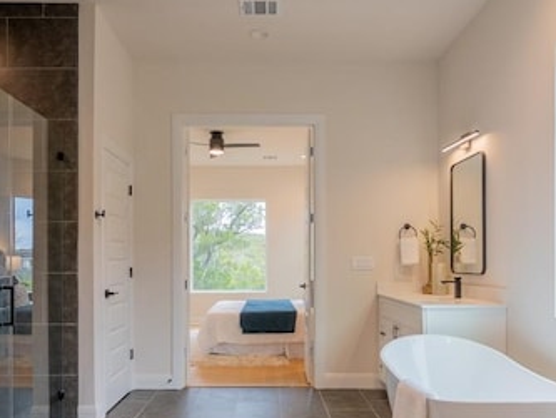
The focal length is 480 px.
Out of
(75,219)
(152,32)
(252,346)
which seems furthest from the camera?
(252,346)

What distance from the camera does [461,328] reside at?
9.99 feet

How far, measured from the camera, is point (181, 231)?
422 cm

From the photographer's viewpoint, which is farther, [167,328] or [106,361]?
[167,328]

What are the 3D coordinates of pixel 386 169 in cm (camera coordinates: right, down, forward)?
(97, -33, 443)

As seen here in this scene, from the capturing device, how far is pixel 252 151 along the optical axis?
745 centimetres

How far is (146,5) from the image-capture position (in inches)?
138

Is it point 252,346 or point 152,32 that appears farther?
point 252,346

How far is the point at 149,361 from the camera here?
4.06 m

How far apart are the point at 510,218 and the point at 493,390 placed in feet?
3.68

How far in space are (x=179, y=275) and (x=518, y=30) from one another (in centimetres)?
303

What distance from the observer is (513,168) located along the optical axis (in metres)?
3.06

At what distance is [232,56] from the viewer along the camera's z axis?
4307mm

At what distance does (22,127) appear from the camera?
3.05 meters

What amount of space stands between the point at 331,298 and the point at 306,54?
6.95ft

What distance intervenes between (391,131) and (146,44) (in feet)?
7.31

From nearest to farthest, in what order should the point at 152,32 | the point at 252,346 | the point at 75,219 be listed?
1. the point at 75,219
2. the point at 152,32
3. the point at 252,346

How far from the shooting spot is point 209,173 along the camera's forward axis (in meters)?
8.56

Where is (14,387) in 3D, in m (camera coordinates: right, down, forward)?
(-1.56, 1.05, 2.69)

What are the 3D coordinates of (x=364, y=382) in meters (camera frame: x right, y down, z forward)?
(0.77, 1.55, 4.15)

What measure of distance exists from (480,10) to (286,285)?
18.6 feet

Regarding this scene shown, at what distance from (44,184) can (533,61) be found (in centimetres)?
316
